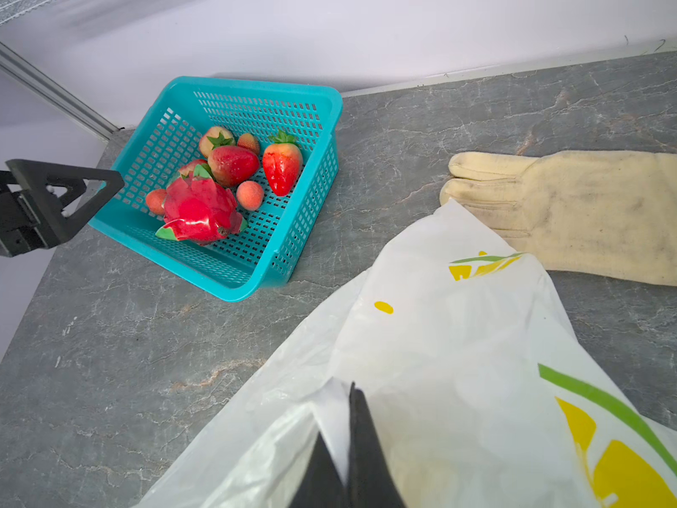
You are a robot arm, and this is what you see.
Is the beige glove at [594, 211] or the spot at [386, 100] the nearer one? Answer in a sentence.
The beige glove at [594, 211] is nearer the lens.
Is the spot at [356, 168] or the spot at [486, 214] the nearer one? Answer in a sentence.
The spot at [486, 214] is nearer the lens.
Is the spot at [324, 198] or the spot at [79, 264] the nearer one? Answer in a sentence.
The spot at [324, 198] is nearer the lens.
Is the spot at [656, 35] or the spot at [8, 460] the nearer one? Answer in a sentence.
The spot at [656, 35] is nearer the lens.
